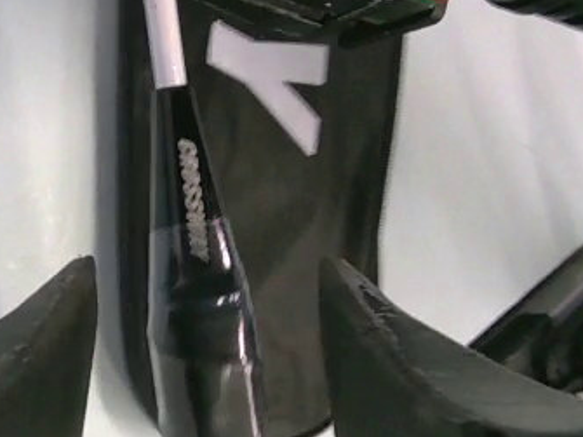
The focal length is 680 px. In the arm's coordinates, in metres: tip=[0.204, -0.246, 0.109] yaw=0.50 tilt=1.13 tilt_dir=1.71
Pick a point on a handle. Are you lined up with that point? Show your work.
Handle: at (214, 401)
Where the gripper would land if lowered vertically: (209, 277)
Gap right in the picture ~ -0.003 m
Gap up in the picture ~ -0.026 m
Picture right, in the arm's axes = (cos(yaw), sin(yaw)) = (cos(0.50), sin(0.50)) = (0.878, 0.479)
Picture up, in the arm's axes = (-sin(yaw), cos(yaw)) = (-0.479, 0.878)
Move = gap right * picture right + gap up * picture up = -0.003 * (0.878, 0.479) + (-0.026) * (-0.479, 0.878) = (0.010, -0.024) m
New position = tip + move = (0.204, -0.246) + (0.010, -0.024) = (0.214, -0.270) m
Distance to move = sqrt(0.010**2 + (-0.024)**2) = 0.026 m
Lined up (within 0.02 m)? 0.026 >= 0.02, so no
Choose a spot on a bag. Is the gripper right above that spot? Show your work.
Bag: at (338, 192)
Where the gripper would land if lowered vertically: (209, 277)
Gap right in the picture ~ 0.116 m
Gap up in the picture ~ 0.036 m
Picture right, in the arm's axes = (cos(yaw), sin(yaw)) = (cos(0.50), sin(0.50)) = (0.878, 0.479)
Picture up, in the arm's axes = (-sin(yaw), cos(yaw)) = (-0.479, 0.878)
Move = gap right * picture right + gap up * picture up = 0.116 * (0.878, 0.479) + 0.036 * (-0.479, 0.878) = (0.085, 0.087) m
New position = tip + move = (0.204, -0.246) + (0.085, 0.087) = (0.289, -0.159) m
Distance to move = sqrt(0.085**2 + 0.087**2) = 0.122 m
Lined up (within 0.02 m)? 0.122 >= 0.02, so no
